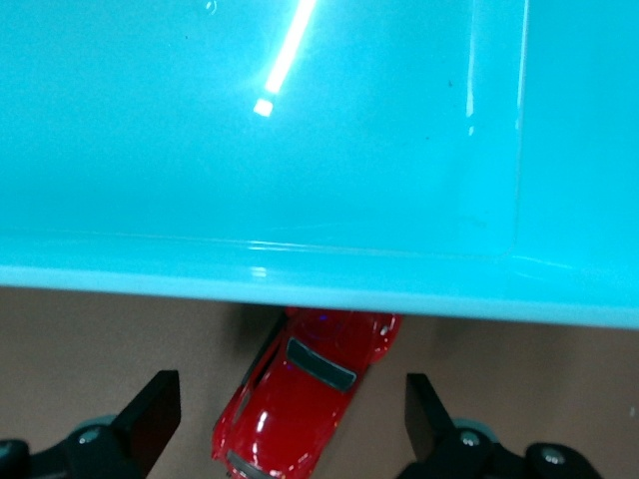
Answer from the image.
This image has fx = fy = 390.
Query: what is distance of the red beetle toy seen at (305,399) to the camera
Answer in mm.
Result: 161 millimeters
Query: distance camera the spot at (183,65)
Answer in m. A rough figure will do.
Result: 0.19 meters
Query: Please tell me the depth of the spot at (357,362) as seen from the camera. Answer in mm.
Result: 168 millimeters
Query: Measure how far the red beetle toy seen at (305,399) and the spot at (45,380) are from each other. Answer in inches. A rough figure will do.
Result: 5 inches
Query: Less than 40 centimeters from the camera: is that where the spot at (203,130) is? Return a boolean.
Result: True
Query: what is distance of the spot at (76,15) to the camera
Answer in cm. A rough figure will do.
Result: 19 centimeters
